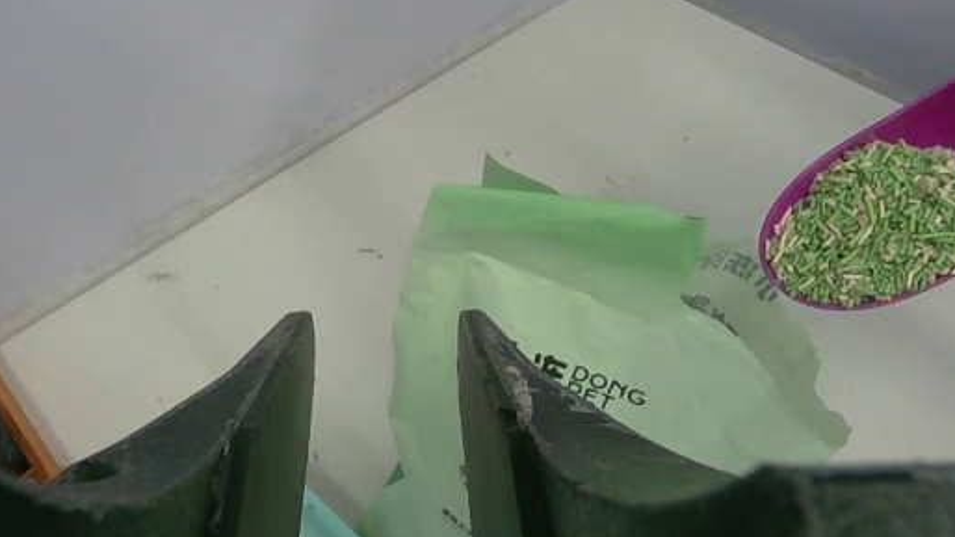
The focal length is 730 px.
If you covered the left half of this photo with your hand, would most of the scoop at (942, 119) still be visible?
yes
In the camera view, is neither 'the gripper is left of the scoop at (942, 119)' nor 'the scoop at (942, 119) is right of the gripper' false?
yes
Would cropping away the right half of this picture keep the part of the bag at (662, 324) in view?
no
